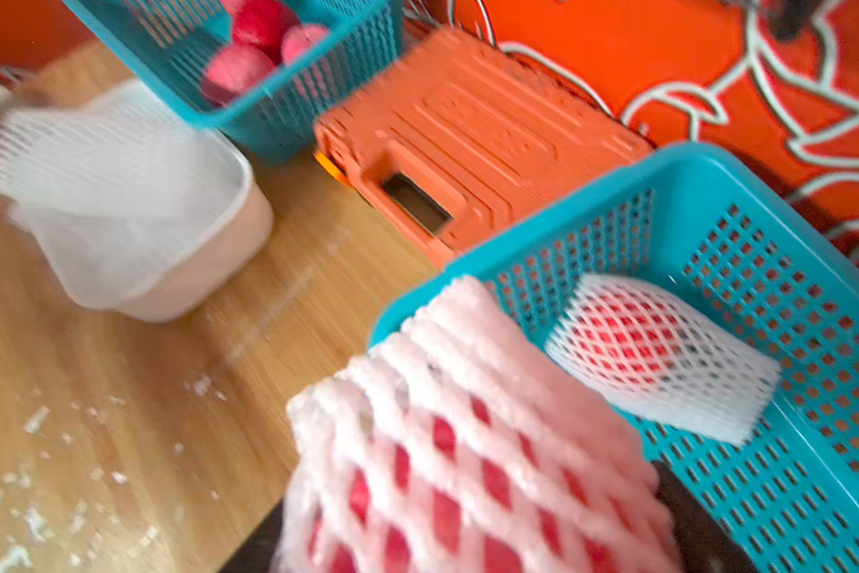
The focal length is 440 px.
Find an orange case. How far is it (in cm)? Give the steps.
Location: (458, 119)
Edges: (381, 211), (555, 82)
Span in pixels = √((555 − 381)² + (211 − 82)²) = 217 px
Physical span ≈ 19.7 cm
Distance = focal length × physical span / span in pixels = 440 × 19.7 / 217 = 39.9 cm
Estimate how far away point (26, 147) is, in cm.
35.0
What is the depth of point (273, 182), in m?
0.471
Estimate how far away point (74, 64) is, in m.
0.627
